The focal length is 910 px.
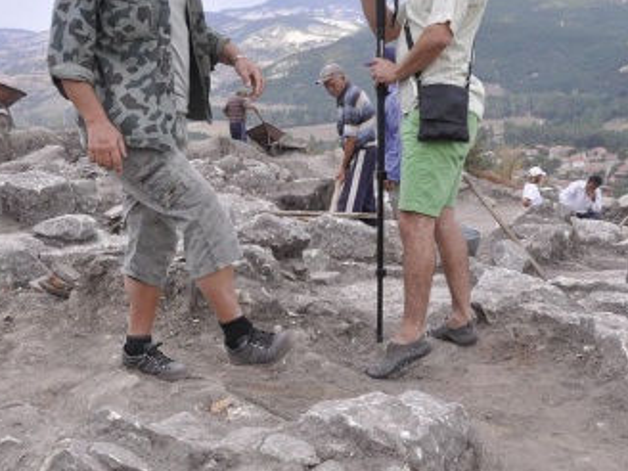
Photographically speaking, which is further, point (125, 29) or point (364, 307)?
point (364, 307)

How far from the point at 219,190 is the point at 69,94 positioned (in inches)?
229

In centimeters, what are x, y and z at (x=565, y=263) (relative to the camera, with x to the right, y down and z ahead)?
(235, 26, 869)

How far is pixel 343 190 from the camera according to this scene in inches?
335

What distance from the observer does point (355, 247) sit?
6.69 meters

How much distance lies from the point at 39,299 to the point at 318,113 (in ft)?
226

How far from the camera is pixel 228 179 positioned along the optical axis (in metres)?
10.4

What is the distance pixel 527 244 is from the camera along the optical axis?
331 inches

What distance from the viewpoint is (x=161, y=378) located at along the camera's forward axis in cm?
374

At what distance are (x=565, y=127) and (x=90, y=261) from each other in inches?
2608

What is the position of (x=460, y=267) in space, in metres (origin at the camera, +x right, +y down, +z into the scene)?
(0.71, 0.15, 4.48)

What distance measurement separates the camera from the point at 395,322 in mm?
4957

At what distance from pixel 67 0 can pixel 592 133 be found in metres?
62.3

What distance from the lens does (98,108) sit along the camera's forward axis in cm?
342

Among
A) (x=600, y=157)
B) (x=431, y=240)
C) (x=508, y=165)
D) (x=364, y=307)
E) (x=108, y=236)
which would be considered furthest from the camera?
(x=600, y=157)

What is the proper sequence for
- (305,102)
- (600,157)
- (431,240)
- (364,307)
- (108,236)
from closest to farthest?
(431,240)
(364,307)
(108,236)
(600,157)
(305,102)

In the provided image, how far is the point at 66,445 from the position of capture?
2647 mm

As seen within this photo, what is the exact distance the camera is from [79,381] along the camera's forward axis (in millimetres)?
3822

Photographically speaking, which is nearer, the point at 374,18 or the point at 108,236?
the point at 374,18

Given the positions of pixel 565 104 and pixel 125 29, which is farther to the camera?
pixel 565 104

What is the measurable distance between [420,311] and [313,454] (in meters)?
1.57

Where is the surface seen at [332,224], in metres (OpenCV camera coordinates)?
(0.13, -0.08, 6.82)

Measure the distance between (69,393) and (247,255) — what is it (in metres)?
1.60
